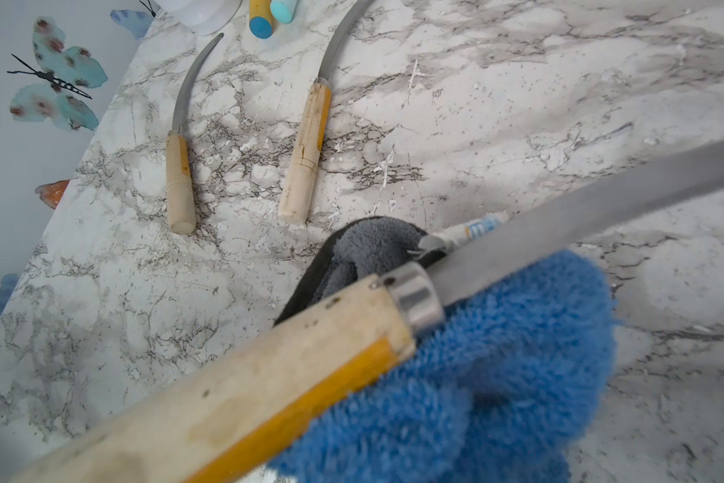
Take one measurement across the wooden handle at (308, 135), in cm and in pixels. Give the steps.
Physical span ≈ 13.0 cm
Edge pixels: (291, 222), (320, 83)
Span in pixels = √((320 - 291)² + (222 - 83)²) = 142 px
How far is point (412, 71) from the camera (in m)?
0.26
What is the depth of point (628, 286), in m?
0.16
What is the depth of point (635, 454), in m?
0.14
